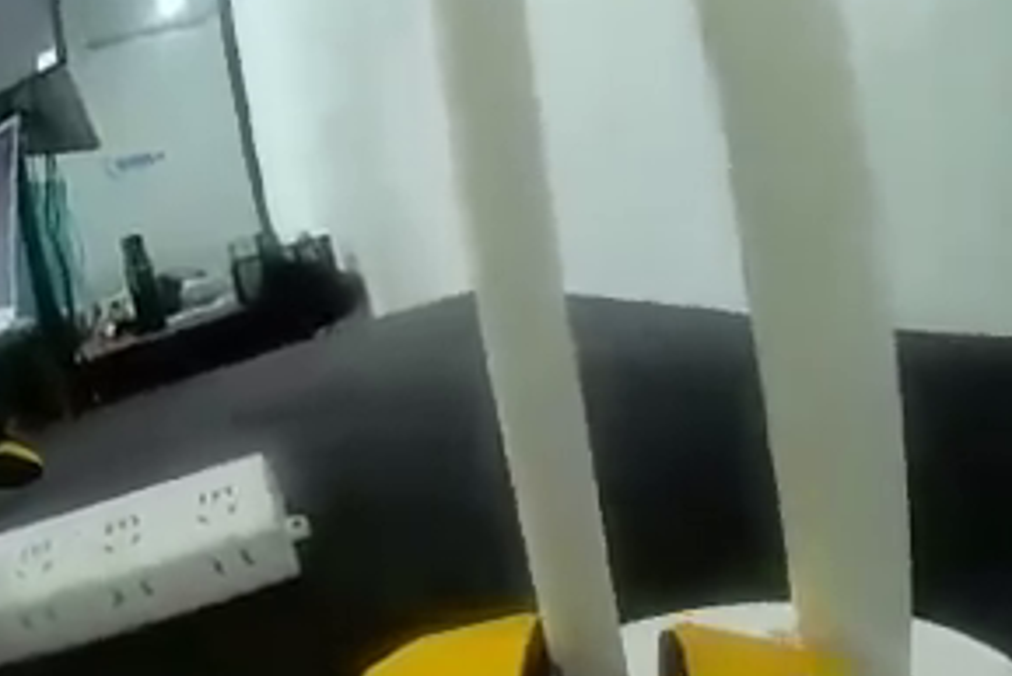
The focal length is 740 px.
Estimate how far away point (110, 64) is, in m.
2.257
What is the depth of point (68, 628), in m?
0.205
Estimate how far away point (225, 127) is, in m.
2.466
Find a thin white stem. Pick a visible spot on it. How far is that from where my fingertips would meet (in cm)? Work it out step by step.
Where the fingertips would meet: at (667, 586), depth ≈ 12.8 cm
Thin white stem: at (495, 145), depth ≈ 8.2 cm
Ahead = object depth − fingertip depth = 8.2 − 12.8 = -4.6 cm
Right of the fingertips ≈ -2.4 cm
Down from the fingertips ≈ -7.1 cm
Total distance = √(ahead² + right² + down²) = √((-4.6)² + (-2.4)² + (-7.1)²) = 8.8 cm
